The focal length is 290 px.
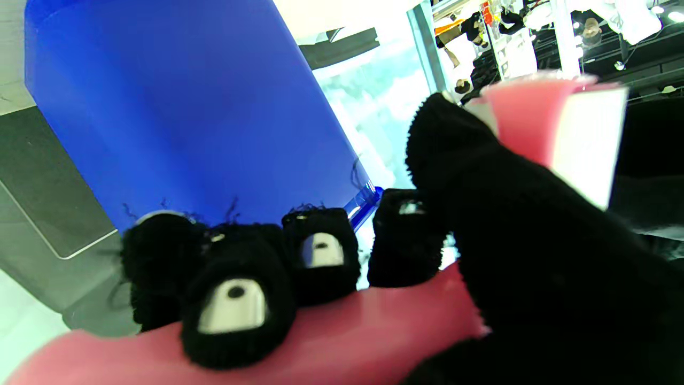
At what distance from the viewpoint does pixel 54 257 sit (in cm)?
34.1

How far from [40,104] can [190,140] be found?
0.170 meters

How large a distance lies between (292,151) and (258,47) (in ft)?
0.295

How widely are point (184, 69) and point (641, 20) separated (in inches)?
78.73

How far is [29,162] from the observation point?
343mm

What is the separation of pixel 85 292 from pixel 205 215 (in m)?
0.288

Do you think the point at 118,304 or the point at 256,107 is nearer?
the point at 256,107

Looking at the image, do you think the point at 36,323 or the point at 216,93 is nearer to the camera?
the point at 216,93

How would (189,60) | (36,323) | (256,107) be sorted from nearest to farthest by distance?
(189,60), (256,107), (36,323)

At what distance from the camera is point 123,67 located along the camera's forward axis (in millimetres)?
168

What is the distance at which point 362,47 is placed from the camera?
833 mm

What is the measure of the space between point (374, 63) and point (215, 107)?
0.760m

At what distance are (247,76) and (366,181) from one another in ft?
0.518

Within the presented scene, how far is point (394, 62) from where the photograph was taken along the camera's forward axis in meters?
0.917

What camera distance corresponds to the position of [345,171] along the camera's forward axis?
29.5 centimetres

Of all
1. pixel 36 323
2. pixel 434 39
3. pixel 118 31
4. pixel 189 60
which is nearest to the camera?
pixel 118 31

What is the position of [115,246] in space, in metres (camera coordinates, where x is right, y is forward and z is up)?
(-0.282, 0.375, -0.064)

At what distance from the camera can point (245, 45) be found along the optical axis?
0.766 feet

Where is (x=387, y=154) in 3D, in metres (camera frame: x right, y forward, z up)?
(0.151, 0.821, 0.117)

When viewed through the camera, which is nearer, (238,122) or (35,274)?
(238,122)

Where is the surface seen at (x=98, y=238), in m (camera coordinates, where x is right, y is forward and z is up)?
(-0.298, 0.368, -0.053)

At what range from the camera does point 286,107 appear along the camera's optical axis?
0.828ft

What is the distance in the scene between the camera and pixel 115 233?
378 millimetres
